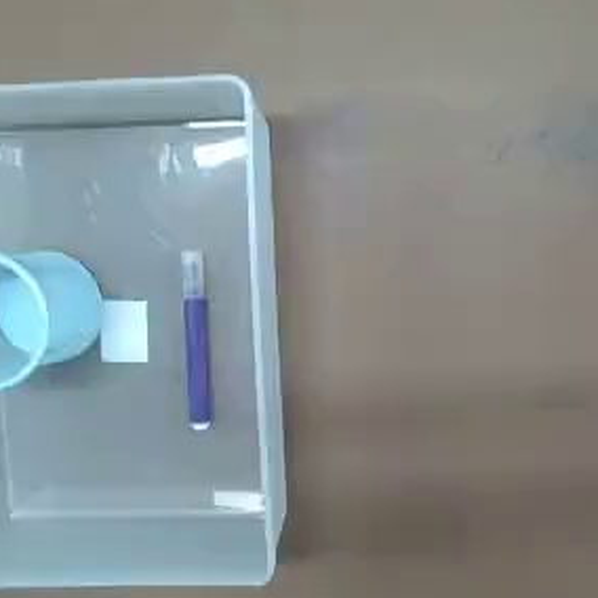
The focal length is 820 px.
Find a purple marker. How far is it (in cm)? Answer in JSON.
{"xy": [192, 262], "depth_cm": 59.7}
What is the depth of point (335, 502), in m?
0.627
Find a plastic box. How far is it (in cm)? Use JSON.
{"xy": [66, 479], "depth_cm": 62.8}
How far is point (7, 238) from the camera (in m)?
0.599
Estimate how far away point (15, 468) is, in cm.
62.8
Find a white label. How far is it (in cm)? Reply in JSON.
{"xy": [127, 314], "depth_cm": 60.6}
